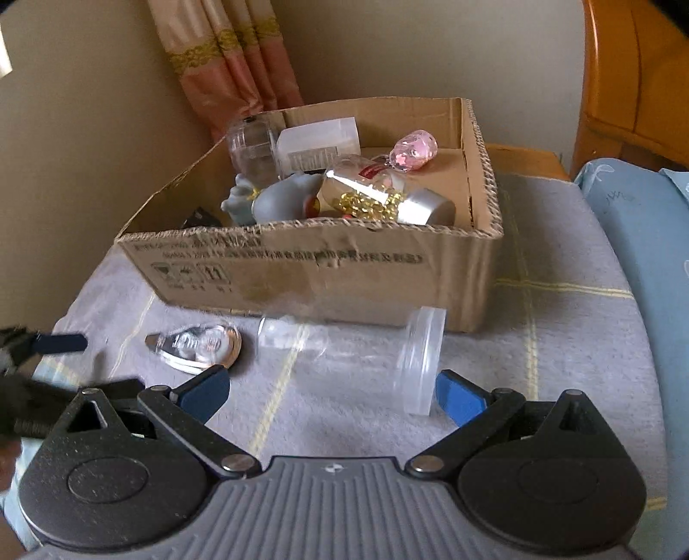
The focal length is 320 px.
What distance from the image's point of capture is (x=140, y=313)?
25.1 cm

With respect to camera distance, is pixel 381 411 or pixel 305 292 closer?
pixel 381 411

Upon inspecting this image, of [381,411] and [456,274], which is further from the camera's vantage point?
[381,411]

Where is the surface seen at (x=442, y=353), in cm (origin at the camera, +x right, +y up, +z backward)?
(6.3, -3.4, -17.7)

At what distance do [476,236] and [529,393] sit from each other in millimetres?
96

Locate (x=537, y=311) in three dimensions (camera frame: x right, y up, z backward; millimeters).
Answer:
(134, -10, -180)

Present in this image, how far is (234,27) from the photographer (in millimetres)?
454

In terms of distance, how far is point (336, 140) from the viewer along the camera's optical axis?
0.287 m

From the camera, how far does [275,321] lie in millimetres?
214

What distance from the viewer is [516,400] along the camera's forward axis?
0.080 metres

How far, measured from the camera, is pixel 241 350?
20.6 centimetres

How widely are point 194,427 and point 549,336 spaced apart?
19.5 centimetres

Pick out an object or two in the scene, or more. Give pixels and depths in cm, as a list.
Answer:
- cardboard box (327, 276): 16.7 cm

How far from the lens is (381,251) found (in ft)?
0.476

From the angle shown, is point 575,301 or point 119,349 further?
point 119,349

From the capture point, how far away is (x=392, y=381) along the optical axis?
173 millimetres

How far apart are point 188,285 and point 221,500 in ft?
0.632

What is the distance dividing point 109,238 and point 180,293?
46.0 centimetres
